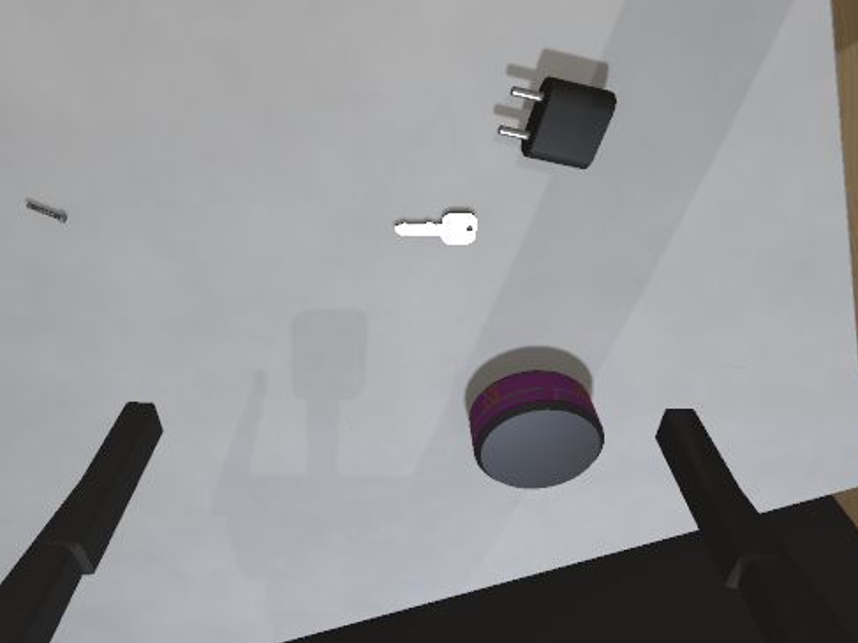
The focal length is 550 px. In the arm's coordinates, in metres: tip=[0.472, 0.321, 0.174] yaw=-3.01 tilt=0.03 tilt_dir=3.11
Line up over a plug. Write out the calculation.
Plug: pixel (564, 122)
Going straight down, the gripper lands at: (396, 114)
Offset right in the picture ≈ 0.078 m
Offset up in the picture ≈ 0.002 m
Picture right, in the arm's axes = (cos(yaw), sin(yaw)) = (cos(-3.01), sin(-3.01)) = (-0.991, -0.131)
Picture up, in the arm's axes = (-sin(yaw), cos(yaw)) = (0.131, -0.991)
Move = offset right * picture right + offset up * picture up = 0.078 * (-0.991, -0.131) + 0.002 * (0.131, -0.991) = (-0.077, -0.012) m
New position = tip + move = (0.472, 0.321) + (-0.077, -0.012) = (0.395, 0.309) m
Distance to move = sqrt((-0.077)^2 + (-0.012)^2) = 0.078 m
Lined up to begin with (within 0.02 m)? 0.078 >= 0.02, so no
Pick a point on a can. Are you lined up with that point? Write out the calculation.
Can: pixel (534, 430)
Going straight down, the gripper lands at: (396, 114)
Offset right in the picture ≈ 0.085 m
Offset up in the picture ≈ -0.191 m
Picture right, in the arm's axes = (cos(yaw), sin(yaw)) = (cos(-3.01), sin(-3.01)) = (-0.991, -0.131)
Picture up, in the arm's axes = (-sin(yaw), cos(yaw)) = (0.131, -0.991)
Move = offset right * picture right + offset up * picture up = 0.085 * (-0.991, -0.131) + (-0.191) * (0.131, -0.991) = (-0.109, 0.178) m
New position = tip + move = (0.472, 0.321) + (-0.109, 0.178) = (0.363, 0.499) m
Distance to move = sqrt((-0.109)^2 + 0.178^2) = 0.209 m
Lined up (within 0.02 m)? 0.209 >= 0.02, so no
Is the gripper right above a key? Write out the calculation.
Key: pixel (446, 228)
Going straight down, the gripper lands at: (396, 114)
Offset right in the picture ≈ 0.027 m
Offset up in the picture ≈ -0.062 m
Picture right, in the arm's axes = (cos(yaw), sin(yaw)) = (cos(-3.01), sin(-3.01)) = (-0.991, -0.131)
Picture up, in the arm's axes = (-sin(yaw), cos(yaw)) = (0.131, -0.991)
Move = offset right * picture right + offset up * picture up = 0.027 * (-0.991, -0.131) + (-0.062) * (0.131, -0.991) = (-0.035, 0.058) m
New position = tip + move = (0.472, 0.321) + (-0.035, 0.058) = (0.437, 0.379) m
Distance to move = sqrt((-0.035)^2 + 0.058^2) = 0.068 m
Lined up (within 0.02 m)? 0.068 >= 0.02, so no
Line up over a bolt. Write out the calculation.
Bolt: pixel (46, 212)
Going straight down, the gripper lands at: (396, 114)
Offset right in the picture ≈ -0.190 m
Offset up in the picture ≈ -0.049 m
Picture right, in the arm's axes = (cos(yaw), sin(yaw)) = (cos(-3.01), sin(-3.01)) = (-0.991, -0.131)
Picture up, in the arm's axes = (-sin(yaw), cos(yaw)) = (0.131, -0.991)
Move = offset right * picture right + offset up * picture up = -0.190 * (-0.991, -0.131) + (-0.049) * (0.131, -0.991) = (0.182, 0.073) m
New position = tip + move = (0.472, 0.321) + (0.182, 0.073) = (0.654, 0.394) m
Distance to move = sqrt(0.182^2 + 0.073^2) = 0.196 m
Lined up to begin with (within 0.02 m)? 0.196 >= 0.02, so no
